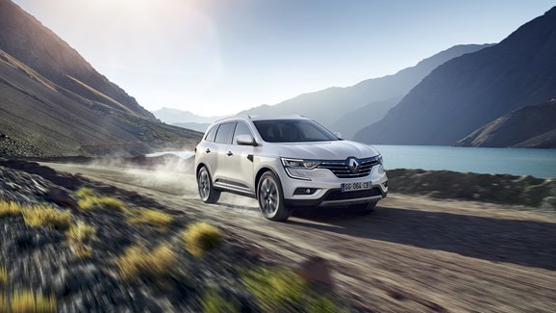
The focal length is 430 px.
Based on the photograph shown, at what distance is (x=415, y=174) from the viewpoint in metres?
12.6

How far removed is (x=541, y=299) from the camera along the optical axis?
12.8 feet

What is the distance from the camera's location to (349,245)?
230 inches

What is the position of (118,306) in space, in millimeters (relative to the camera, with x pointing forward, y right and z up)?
(2640, -968, -913)

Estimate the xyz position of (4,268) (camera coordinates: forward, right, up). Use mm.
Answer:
(3063, -1934, -789)

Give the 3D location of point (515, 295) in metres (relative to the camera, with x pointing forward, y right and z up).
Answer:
(4.00, 2.17, -1.27)

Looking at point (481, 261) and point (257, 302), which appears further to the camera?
point (481, 261)

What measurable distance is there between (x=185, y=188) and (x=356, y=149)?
8.15 m

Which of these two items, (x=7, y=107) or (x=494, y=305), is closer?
(x=494, y=305)

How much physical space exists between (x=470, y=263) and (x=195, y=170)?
6.97 m

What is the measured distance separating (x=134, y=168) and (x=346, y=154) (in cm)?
2576

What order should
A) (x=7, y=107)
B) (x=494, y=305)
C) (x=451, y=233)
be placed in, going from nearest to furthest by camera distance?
(x=494, y=305) < (x=451, y=233) < (x=7, y=107)

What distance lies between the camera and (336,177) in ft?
22.9

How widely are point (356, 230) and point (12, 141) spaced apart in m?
63.6

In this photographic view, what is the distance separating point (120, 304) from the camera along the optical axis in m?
2.67

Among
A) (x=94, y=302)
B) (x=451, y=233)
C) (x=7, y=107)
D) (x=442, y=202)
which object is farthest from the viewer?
(x=7, y=107)

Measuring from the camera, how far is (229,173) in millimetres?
8924

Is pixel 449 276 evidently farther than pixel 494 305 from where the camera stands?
Yes

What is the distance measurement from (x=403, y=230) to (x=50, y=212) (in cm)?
506

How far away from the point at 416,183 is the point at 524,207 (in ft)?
10.5

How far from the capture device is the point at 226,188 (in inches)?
358

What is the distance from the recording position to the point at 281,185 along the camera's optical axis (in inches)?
287

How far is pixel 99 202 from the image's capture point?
7.14 metres
